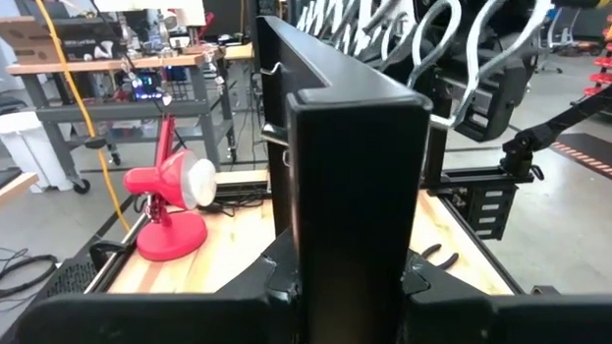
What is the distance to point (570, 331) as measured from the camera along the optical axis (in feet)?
0.117

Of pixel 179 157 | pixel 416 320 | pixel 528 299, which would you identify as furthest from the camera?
pixel 179 157

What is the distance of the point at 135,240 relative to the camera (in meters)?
0.617

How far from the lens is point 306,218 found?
59mm

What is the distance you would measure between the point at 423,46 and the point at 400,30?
0.022 metres

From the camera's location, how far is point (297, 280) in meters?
0.063

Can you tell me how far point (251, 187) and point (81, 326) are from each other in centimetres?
73.2

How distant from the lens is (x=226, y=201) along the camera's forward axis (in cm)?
73.2

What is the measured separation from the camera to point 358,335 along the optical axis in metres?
0.069

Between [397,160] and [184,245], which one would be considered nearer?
[397,160]

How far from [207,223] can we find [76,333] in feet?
2.183

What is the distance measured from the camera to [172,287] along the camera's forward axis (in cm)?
52.4

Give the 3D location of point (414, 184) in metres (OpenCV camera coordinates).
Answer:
(0.019, 0.002, 0.056)

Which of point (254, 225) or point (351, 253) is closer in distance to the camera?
point (351, 253)

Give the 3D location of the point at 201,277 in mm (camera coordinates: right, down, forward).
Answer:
(-176, 179, 535)

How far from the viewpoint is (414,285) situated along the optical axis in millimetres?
61

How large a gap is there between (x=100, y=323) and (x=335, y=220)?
0.038 meters
